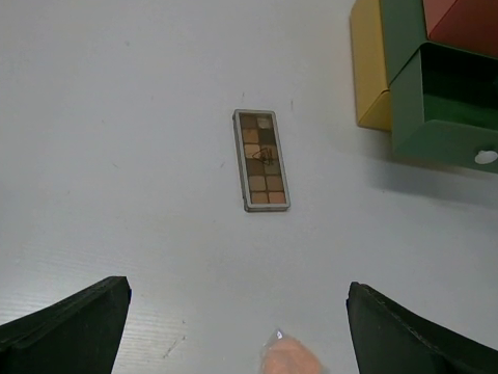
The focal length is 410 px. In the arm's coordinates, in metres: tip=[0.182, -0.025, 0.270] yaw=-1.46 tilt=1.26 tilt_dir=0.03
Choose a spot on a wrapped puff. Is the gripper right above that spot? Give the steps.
Wrapped puff: at (291, 370)
Spot straight below the gripper: (176, 356)
Offset right in the image: about 0.112 m
Offset up in the image: about -0.010 m
Image right, in the arm's axes = (cos(yaw), sin(yaw)) = (cos(-1.46), sin(-1.46)) = (0.111, -0.994)
Image up, in the arm's axes = (-sin(yaw), cos(yaw)) = (0.994, 0.111)
Move = offset right * image right + offset up * image up = 0.112 * (0.111, -0.994) + (-0.010) * (0.994, 0.111) = (0.002, -0.112) m
New position = tip + move = (0.182, -0.025) + (0.002, -0.112) = (0.184, -0.137) m
Distance to move = sqrt(0.002^2 + (-0.112)^2) = 0.112 m
Lined up (within 0.02 m)? 0.112 >= 0.02, so no
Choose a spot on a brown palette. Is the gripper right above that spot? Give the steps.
Brown palette: at (261, 175)
Spot straight below the gripper: (176, 356)
Offset right in the image: about 0.081 m
Offset up in the image: about 0.205 m
Image right, in the arm's axes = (cos(yaw), sin(yaw)) = (cos(-1.46), sin(-1.46)) = (0.111, -0.994)
Image up, in the arm's axes = (-sin(yaw), cos(yaw)) = (0.994, 0.111)
Move = offset right * image right + offset up * image up = 0.081 * (0.111, -0.994) + 0.205 * (0.994, 0.111) = (0.213, -0.058) m
New position = tip + move = (0.182, -0.025) + (0.213, -0.058) = (0.395, -0.083) m
Distance to move = sqrt(0.213^2 + (-0.058)^2) = 0.221 m
Lined up (within 0.02 m)? 0.221 >= 0.02, so no
